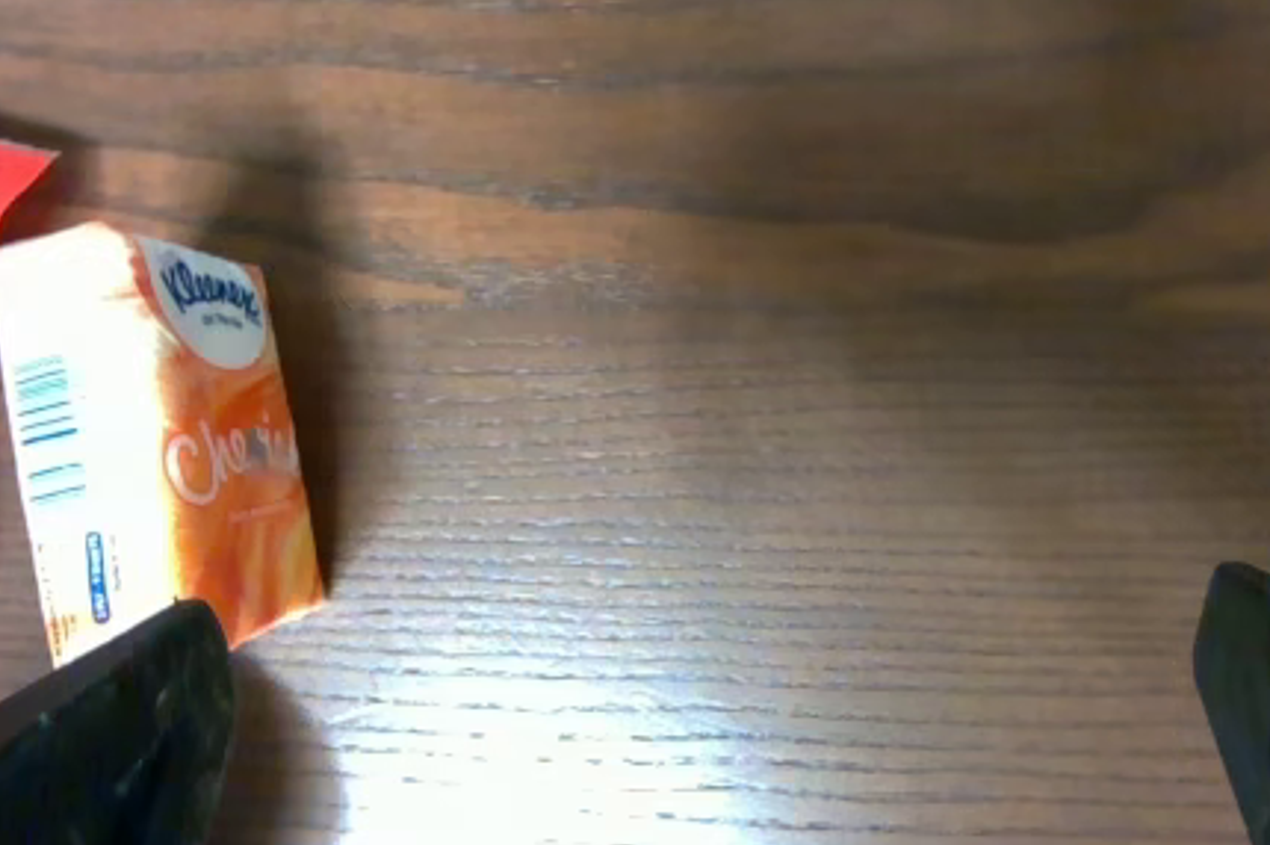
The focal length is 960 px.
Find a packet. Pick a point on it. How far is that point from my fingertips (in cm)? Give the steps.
Where the fingertips would meet: pixel (689, 670), depth ≈ 9.5 cm
Packet: pixel (146, 394), depth ≈ 15.4 cm
Forward = object depth − fingertip depth = 15.4 − 9.5 = 5.9 cm
Right of the fingertips ≈ -8.8 cm
Down from the fingertips ≈ -2.2 cm
Distance = √(forward² + right² + down²) = √(5.9² + (-8.8)² + (-2.2)²) = 10.8 cm
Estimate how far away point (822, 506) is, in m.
0.19
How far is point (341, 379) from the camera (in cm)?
20.3
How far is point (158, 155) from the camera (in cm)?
21.0
